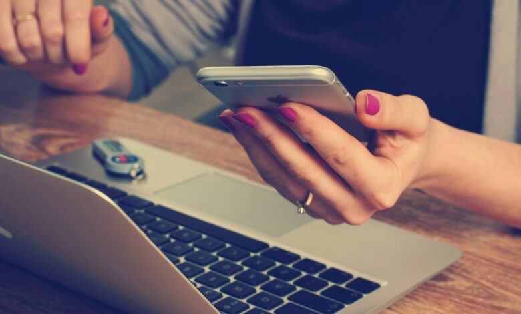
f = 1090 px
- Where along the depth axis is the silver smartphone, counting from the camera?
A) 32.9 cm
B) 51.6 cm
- B) 51.6 cm
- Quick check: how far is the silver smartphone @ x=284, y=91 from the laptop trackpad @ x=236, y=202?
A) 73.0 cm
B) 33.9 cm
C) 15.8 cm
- C) 15.8 cm
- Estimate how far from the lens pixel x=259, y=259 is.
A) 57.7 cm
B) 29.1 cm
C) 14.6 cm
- A) 57.7 cm
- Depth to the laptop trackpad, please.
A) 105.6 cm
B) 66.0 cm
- B) 66.0 cm
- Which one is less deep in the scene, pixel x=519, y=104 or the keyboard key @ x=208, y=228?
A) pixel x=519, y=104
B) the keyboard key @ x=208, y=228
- B) the keyboard key @ x=208, y=228
